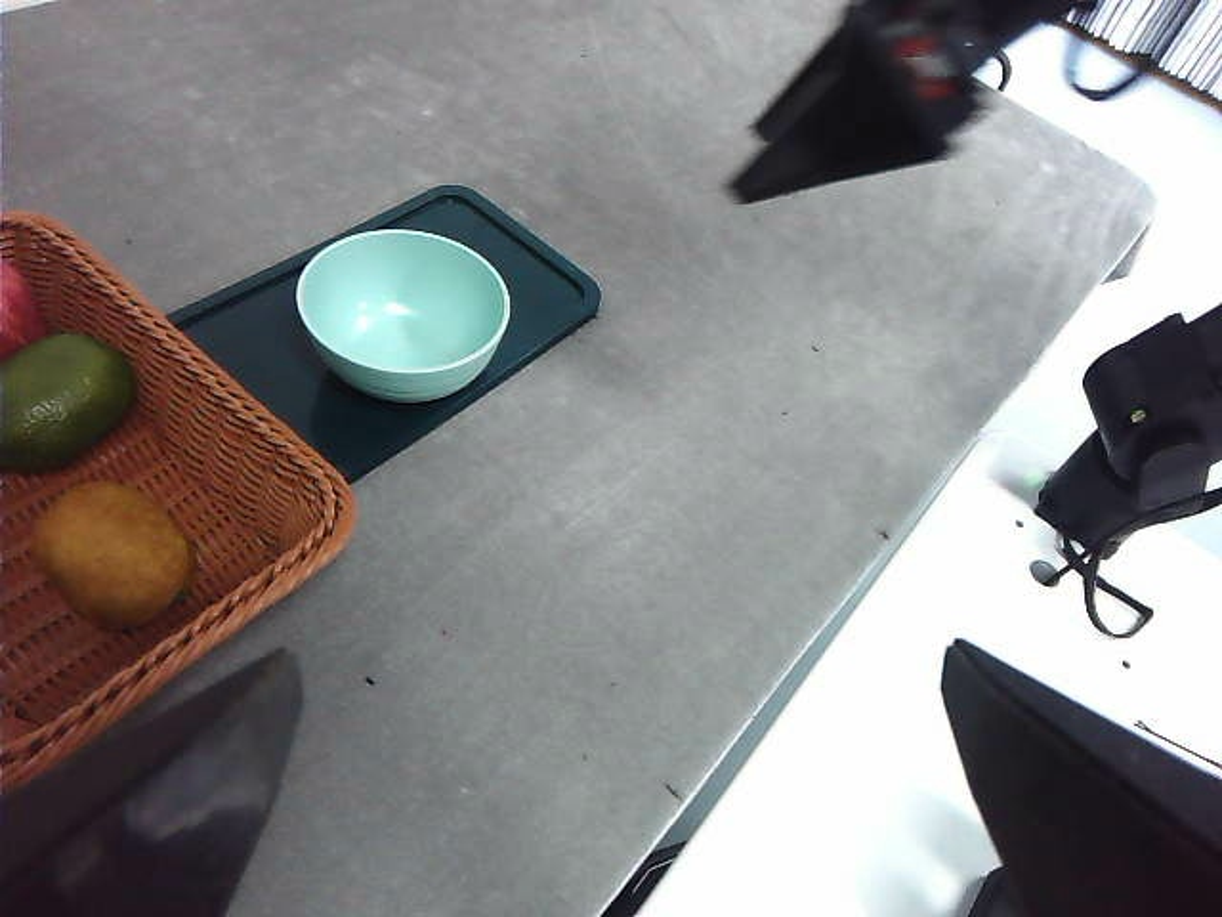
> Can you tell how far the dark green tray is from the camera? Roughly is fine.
548 mm.
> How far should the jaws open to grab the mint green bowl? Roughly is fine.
120 mm.
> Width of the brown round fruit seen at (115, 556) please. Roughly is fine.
67 mm.
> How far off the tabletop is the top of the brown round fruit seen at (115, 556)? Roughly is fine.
60 mm.
